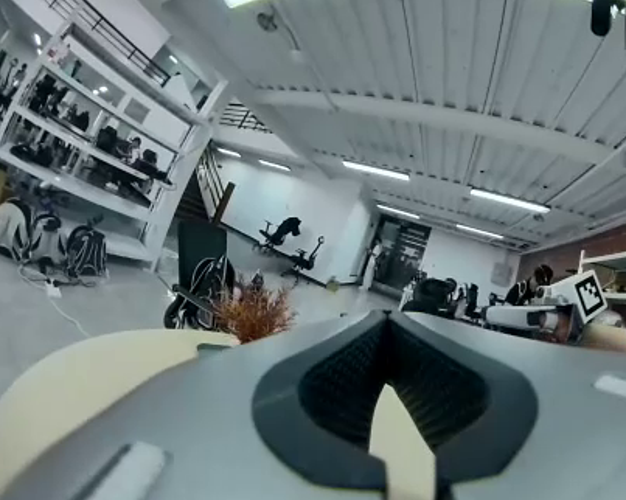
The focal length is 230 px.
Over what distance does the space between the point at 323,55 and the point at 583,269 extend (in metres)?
4.379

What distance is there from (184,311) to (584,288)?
156.1 cm

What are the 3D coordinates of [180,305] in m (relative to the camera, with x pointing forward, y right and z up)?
(1.311, -0.727, -0.317)

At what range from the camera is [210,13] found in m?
1.884

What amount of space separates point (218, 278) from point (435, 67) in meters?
2.347

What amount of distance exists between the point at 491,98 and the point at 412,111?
34.66 inches

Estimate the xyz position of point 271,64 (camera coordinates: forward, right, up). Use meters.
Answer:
(2.516, -0.695, 2.325)

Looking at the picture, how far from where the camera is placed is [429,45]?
1.263 meters

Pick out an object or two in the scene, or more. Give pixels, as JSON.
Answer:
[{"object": "flower", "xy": [253, 312]}]

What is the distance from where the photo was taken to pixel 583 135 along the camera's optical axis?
1099 millimetres

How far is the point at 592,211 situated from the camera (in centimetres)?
209.6

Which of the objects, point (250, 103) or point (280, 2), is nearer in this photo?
point (280, 2)

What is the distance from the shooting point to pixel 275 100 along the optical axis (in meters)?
3.091

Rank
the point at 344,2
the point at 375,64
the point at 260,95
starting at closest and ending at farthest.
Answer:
the point at 344,2
the point at 375,64
the point at 260,95

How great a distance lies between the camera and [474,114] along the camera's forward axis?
172.8 centimetres

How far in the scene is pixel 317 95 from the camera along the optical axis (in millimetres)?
2723

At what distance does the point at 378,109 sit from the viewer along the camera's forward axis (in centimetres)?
229.8

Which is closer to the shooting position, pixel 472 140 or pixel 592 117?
pixel 592 117
